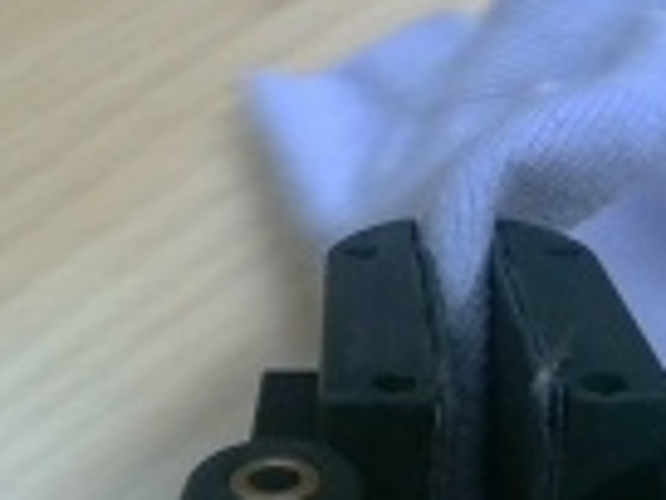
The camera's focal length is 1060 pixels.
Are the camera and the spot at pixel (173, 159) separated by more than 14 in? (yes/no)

No.

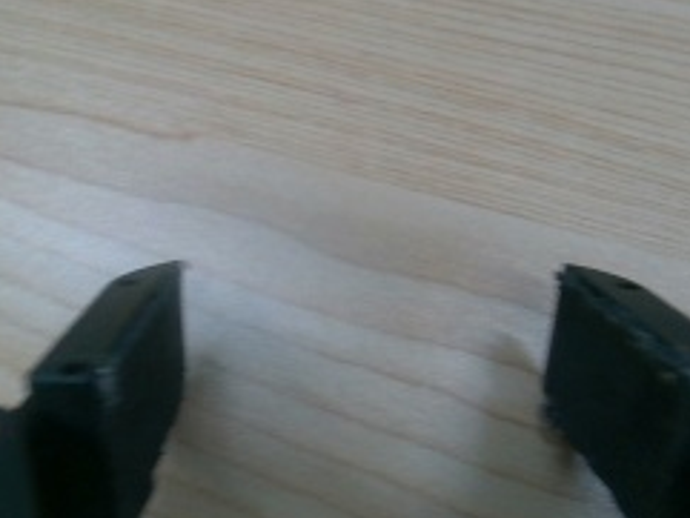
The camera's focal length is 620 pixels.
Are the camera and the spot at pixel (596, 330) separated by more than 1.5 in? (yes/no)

Yes.

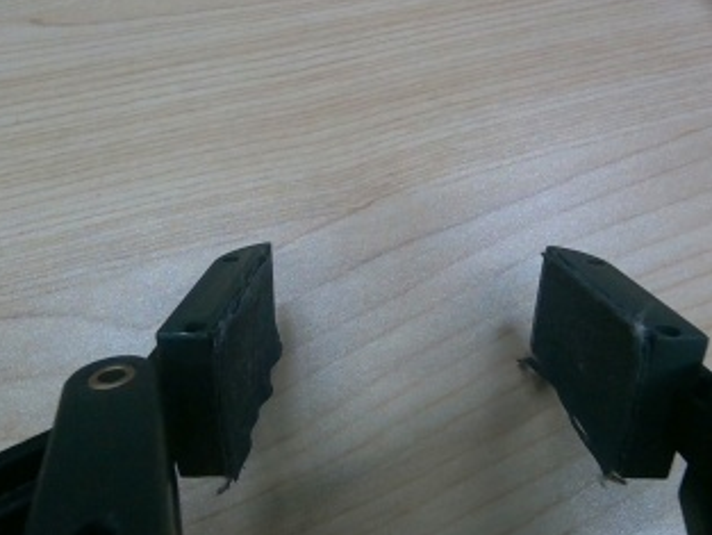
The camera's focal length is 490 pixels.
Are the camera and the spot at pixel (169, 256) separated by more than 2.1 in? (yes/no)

Yes.

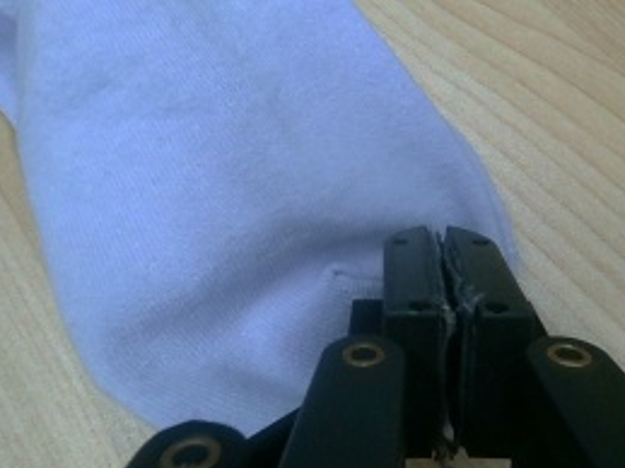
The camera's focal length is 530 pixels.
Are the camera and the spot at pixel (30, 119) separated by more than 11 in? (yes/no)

No.

